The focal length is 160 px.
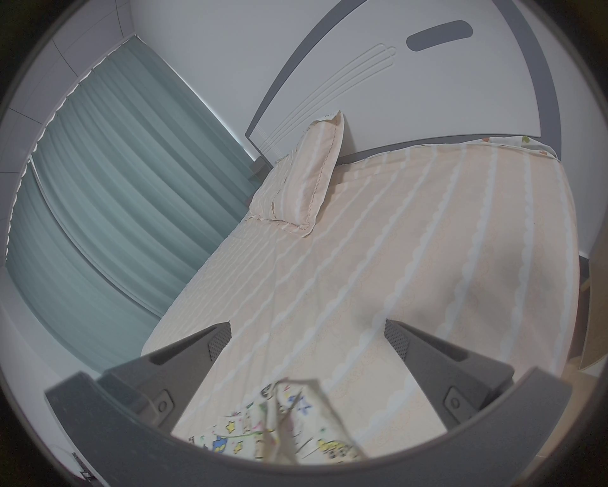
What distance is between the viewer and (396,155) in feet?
1.32

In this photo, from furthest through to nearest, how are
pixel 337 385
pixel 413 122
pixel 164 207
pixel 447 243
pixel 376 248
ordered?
pixel 164 207 > pixel 413 122 > pixel 376 248 > pixel 447 243 > pixel 337 385

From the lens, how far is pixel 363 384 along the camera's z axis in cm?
14.9

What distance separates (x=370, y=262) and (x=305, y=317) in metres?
0.14

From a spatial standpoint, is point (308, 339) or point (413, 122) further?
point (413, 122)

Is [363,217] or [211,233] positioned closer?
[363,217]

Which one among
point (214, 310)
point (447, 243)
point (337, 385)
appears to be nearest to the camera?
point (337, 385)

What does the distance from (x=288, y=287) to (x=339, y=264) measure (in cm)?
12.3

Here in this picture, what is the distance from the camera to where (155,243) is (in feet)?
3.67

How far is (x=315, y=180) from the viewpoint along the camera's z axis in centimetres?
49.1

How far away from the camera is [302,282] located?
0.33 m

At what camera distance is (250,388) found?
22.5cm

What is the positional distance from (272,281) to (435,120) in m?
0.58

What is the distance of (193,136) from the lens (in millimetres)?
1103

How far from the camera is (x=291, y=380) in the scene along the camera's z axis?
202 mm

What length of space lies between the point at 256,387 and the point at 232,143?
167.6cm

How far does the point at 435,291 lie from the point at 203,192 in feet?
5.24

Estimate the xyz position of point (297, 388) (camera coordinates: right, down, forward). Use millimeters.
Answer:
(-10, 206, 188)

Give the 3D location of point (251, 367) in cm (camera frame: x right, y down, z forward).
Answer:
(-9.8, 23.1, 25.7)

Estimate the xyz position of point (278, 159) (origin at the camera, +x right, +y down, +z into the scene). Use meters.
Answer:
(-0.168, -0.569, 1.021)

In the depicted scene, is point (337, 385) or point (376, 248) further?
point (376, 248)

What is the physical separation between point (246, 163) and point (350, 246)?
1.51 m

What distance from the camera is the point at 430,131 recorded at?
308 mm
